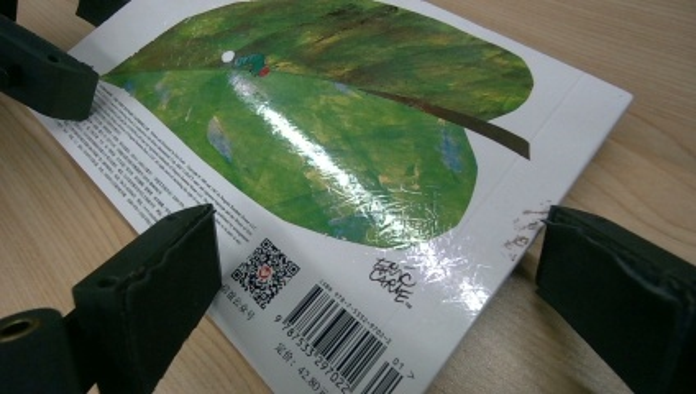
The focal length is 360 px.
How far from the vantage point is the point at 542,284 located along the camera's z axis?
82 mm

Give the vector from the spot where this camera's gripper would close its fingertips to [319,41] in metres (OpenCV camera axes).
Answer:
(-0.018, -0.060, 0.009)

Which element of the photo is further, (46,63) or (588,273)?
(46,63)

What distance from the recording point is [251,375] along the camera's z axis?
0.101 metres

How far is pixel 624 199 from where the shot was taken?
11.1 centimetres

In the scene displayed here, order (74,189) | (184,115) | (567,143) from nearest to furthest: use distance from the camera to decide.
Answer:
(567,143) < (184,115) < (74,189)

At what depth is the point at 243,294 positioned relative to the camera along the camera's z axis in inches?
3.42

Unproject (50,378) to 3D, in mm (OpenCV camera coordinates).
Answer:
(-38, 23, 45)

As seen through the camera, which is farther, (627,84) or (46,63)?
(627,84)

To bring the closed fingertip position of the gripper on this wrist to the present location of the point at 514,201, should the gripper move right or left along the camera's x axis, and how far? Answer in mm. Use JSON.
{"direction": "right", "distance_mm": 31}

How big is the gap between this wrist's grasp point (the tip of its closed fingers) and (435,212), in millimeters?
29

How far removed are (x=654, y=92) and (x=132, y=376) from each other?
0.577 feet

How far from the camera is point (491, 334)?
0.098 meters

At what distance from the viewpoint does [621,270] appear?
0.207 ft

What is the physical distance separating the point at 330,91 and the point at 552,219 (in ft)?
0.226

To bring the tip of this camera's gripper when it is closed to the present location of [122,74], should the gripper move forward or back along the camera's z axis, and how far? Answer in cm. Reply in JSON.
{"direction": "forward", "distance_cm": 2.2}

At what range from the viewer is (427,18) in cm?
11.9

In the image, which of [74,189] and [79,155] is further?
[74,189]

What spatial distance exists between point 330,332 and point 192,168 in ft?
0.204

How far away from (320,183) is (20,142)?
6.75 inches

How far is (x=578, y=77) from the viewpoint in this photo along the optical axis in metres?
0.100

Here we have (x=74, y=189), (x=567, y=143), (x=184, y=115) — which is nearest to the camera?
(x=567, y=143)

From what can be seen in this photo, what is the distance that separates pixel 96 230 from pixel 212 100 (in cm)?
7.2

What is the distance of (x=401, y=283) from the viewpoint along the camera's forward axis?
81mm

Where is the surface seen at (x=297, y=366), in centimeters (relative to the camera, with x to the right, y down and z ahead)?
(-1.1, 3.8, 8.0)

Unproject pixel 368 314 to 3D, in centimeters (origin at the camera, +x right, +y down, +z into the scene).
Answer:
(0.5, 2.6, 7.9)
